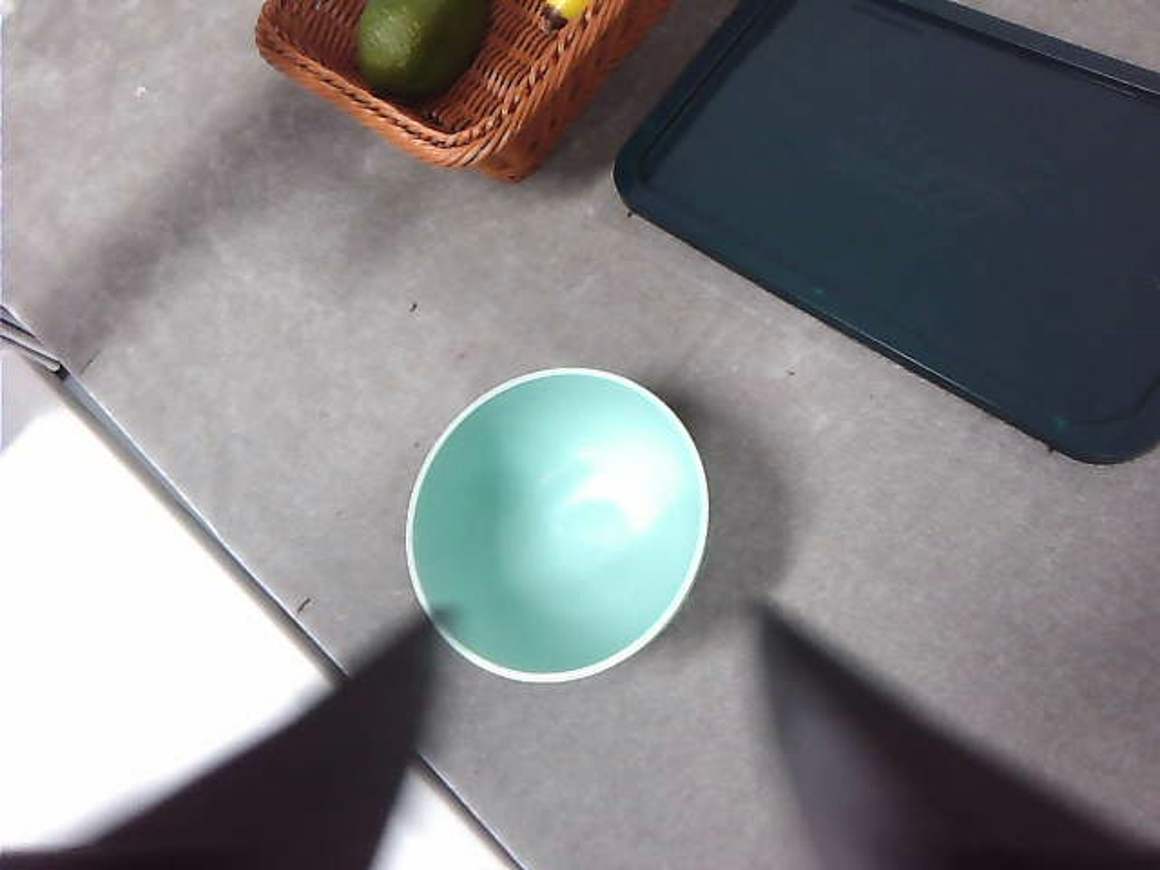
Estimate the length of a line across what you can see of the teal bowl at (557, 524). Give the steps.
Physical span ≈ 12.1 cm
Edge pixels: (557, 370), (557, 682)
Span in pixels = 682 − 370 = 312 px
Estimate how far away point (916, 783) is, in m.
0.074
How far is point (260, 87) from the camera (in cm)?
52.2
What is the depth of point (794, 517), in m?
0.336
